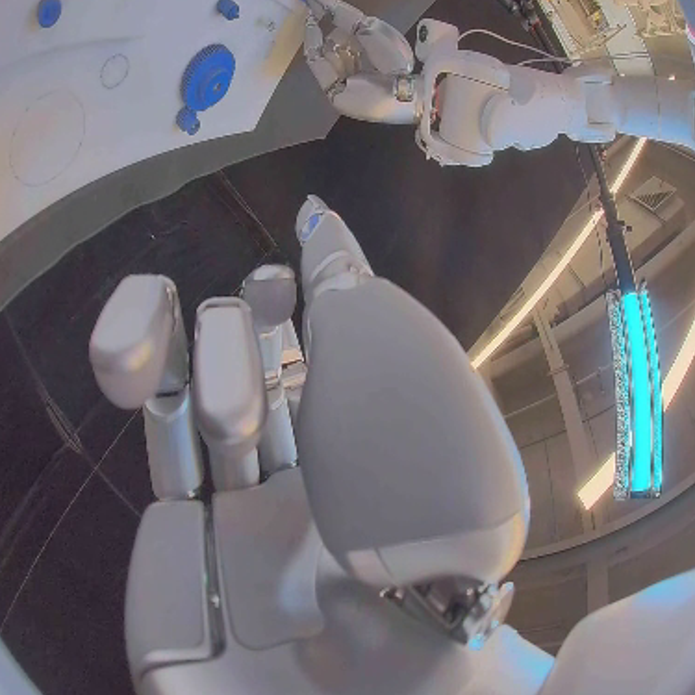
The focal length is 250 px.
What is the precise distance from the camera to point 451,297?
1.140 metres

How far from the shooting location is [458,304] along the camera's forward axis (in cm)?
115.6

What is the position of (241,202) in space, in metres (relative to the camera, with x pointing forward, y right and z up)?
(0.760, -0.370, 0.398)

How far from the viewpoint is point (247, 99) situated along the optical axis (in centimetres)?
25.0

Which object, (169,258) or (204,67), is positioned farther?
(169,258)

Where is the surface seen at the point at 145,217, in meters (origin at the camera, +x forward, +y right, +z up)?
(0.510, -0.559, 0.271)

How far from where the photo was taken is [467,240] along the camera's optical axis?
102.7 centimetres

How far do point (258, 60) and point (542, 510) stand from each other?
9.691 ft

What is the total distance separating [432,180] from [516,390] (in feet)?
7.819

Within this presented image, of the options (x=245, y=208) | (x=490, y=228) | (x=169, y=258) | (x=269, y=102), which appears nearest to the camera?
(x=269, y=102)

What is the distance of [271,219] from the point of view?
854 millimetres

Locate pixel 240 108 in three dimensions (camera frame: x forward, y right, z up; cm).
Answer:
(25.3, -14.6, 25.5)

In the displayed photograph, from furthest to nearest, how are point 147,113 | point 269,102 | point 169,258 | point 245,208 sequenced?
point 245,208 > point 169,258 > point 269,102 > point 147,113

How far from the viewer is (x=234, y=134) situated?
29.1 centimetres

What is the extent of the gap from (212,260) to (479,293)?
1.171m

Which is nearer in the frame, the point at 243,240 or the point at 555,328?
the point at 243,240

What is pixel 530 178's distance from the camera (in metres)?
0.895

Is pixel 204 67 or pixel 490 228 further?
pixel 490 228

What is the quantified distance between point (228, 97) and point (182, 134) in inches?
2.72

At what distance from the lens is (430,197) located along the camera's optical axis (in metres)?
0.946

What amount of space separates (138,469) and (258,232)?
0.721 meters

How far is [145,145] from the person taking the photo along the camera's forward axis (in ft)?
0.538

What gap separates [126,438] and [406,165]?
3.941ft
